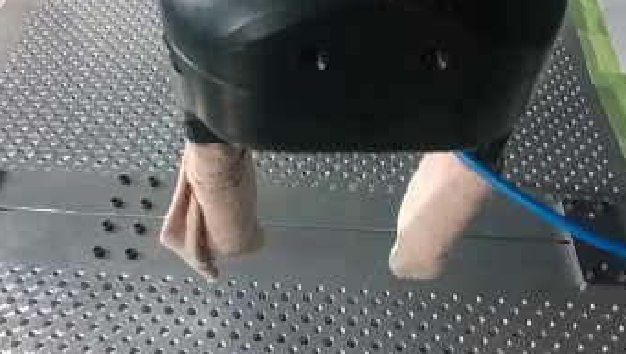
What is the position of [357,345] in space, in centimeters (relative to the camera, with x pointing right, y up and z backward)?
(3.7, -14.3, -46.7)

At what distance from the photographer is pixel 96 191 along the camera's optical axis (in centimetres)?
57.1

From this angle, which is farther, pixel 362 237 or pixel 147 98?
pixel 147 98

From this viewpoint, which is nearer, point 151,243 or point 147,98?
point 151,243

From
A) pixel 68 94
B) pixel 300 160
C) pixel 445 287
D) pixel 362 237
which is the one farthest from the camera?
pixel 68 94

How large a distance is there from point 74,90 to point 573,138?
1.926 feet

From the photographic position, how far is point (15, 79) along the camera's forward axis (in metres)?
0.685

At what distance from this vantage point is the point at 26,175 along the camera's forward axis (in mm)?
583

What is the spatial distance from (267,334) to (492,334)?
194 mm

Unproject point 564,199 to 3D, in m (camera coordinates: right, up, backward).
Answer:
(0.257, -0.023, -0.579)

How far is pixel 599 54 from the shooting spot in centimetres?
75.1

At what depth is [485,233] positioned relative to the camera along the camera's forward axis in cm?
55.1

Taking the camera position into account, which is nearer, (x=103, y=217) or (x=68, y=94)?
(x=103, y=217)

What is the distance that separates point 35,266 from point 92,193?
9.5cm

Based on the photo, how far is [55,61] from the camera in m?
0.712

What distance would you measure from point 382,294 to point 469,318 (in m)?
0.077

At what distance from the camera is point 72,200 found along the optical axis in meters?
0.562

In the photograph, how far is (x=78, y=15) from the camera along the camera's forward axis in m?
0.778

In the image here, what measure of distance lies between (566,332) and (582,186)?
181mm

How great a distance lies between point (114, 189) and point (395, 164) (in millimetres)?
299

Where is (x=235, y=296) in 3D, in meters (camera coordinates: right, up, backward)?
(-0.069, -0.107, -0.495)

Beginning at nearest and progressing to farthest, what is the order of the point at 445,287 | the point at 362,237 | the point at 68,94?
the point at 445,287 → the point at 362,237 → the point at 68,94

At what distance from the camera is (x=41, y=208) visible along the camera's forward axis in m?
0.554
